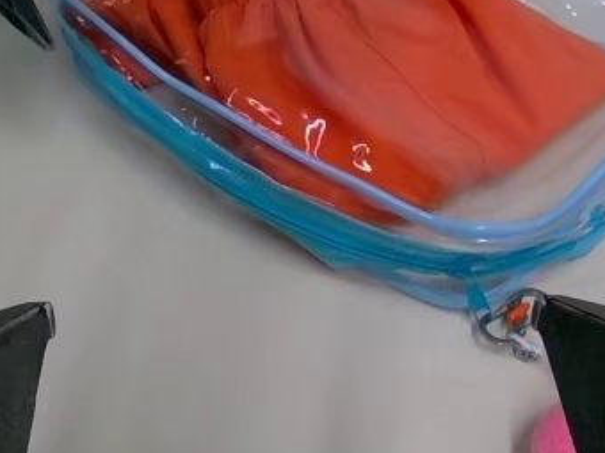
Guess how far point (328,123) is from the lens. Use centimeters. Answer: 26.2 centimeters
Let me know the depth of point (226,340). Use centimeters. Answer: 23.2 centimeters
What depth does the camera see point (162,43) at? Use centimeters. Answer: 28.8 centimeters
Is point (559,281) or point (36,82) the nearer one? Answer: point (559,281)
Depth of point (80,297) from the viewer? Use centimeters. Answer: 24.1 centimeters
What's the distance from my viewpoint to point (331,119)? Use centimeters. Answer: 26.3 centimeters
